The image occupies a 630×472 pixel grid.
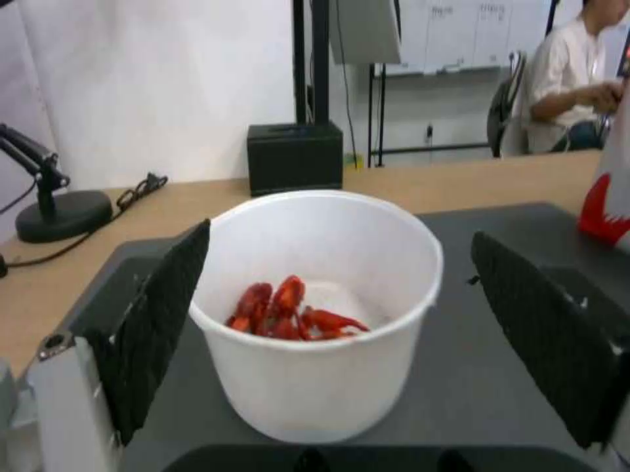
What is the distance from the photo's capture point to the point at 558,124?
172.5 centimetres

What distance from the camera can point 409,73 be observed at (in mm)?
2763

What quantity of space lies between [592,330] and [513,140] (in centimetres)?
232.5

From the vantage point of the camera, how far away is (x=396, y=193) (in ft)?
2.193

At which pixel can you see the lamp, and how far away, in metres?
(46,197), 0.551 metres

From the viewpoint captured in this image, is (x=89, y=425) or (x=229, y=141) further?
(x=229, y=141)

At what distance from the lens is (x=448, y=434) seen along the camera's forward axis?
0.261m

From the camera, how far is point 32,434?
0.218 feet

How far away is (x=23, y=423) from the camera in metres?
0.067

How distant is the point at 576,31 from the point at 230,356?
2348mm

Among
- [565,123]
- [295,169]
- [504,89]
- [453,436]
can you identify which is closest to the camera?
[453,436]

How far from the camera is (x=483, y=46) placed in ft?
9.296

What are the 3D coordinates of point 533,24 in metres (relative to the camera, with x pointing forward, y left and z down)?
(2.895, -1.999, -1.475)

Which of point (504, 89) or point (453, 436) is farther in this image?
point (504, 89)

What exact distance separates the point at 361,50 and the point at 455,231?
5.009 ft

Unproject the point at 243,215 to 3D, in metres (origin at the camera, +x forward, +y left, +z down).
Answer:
(0.355, 0.079, -0.020)

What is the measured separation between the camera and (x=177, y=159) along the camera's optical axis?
0.741 m

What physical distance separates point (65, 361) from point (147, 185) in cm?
71.6
